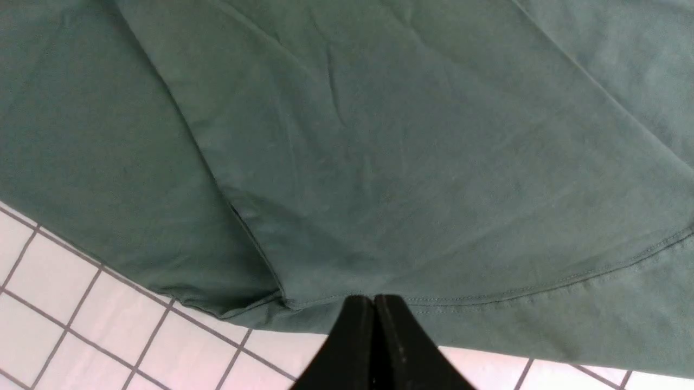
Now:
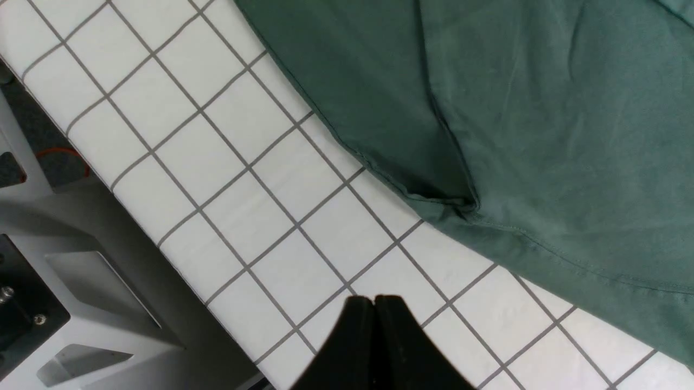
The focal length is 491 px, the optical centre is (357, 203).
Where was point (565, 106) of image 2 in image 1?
[350, 154]
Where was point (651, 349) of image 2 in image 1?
[526, 359]
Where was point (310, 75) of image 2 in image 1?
[98, 213]
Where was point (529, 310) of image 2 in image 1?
hidden
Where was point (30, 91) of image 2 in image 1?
out of view
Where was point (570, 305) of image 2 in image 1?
hidden
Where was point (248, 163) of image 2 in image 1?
[65, 324]
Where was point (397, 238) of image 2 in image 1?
[239, 344]
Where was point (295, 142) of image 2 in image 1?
[106, 284]
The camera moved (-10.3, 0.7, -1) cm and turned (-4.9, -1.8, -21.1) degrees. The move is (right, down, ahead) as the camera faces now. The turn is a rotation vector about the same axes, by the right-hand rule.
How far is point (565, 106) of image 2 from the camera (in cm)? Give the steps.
Match in image 1: (350, 154)
Lens distortion: small
With the camera's turn undone = (350, 154) rotated by (4.9, 1.8, 21.1) degrees = (391, 116)
Shift in x = 391 - 565 = -174 px
Pixels from centre = 391 - 357 = 34 px
Depth = (focal length * move right - pixels from centre * move ahead) / shift = (491 * (-10.3) - 34 * (-1)) / (-174) = (-5057.3 - (-34)) / (-174) = -5023.3 / (-174) = 28.9 cm
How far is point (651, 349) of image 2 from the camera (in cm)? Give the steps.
Match in image 1: (526, 359)
Lens distortion: small
With the camera's turn undone = (526, 359) rotated by (4.9, 1.8, 21.1) degrees = (479, 368)
Shift in x = 479 - 651 = -172 px
Pixels from centre = 479 - 357 = 122 px
Depth = (focal length * move right - pixels from centre * move ahead) / shift = (491 * (-10.3) - 122 * (-1)) / (-172) = (-5057.3 - (-122)) / (-172) = -4935.3 / (-172) = 28.7 cm
